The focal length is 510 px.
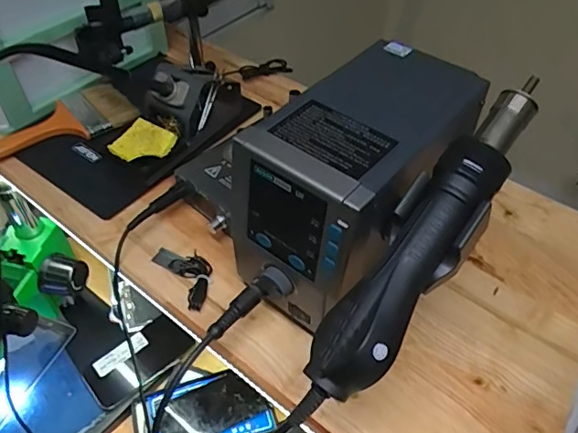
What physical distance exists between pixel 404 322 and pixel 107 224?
32.2cm

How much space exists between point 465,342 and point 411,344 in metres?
0.047

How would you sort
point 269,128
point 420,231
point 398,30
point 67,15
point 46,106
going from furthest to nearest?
point 398,30, point 46,106, point 67,15, point 269,128, point 420,231

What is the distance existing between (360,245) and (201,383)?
0.416 m

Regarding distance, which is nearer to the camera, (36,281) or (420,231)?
(420,231)

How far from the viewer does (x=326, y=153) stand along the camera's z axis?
0.335 m

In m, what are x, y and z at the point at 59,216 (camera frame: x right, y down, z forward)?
(-0.228, 0.000, 0.506)

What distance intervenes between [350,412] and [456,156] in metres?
0.205

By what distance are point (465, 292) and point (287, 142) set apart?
22.8 cm

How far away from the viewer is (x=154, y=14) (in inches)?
21.24

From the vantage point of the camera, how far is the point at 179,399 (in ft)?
2.161

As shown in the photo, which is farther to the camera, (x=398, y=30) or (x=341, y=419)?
(x=398, y=30)

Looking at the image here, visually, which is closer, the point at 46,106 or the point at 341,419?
the point at 341,419

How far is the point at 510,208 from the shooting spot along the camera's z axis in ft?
1.702

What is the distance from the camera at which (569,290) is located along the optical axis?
0.455 meters

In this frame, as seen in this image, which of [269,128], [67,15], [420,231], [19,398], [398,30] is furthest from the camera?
[398,30]

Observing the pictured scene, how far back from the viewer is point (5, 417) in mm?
621

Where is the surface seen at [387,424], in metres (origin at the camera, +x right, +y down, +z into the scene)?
(0.073, 0.155, 0.380)

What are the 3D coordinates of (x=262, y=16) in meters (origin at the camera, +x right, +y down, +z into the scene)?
(-0.062, -0.456, 1.162)

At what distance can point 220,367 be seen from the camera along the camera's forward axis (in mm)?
700

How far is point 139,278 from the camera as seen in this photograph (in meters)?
0.468

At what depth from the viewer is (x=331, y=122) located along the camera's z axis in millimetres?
353

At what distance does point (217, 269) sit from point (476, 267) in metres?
0.242
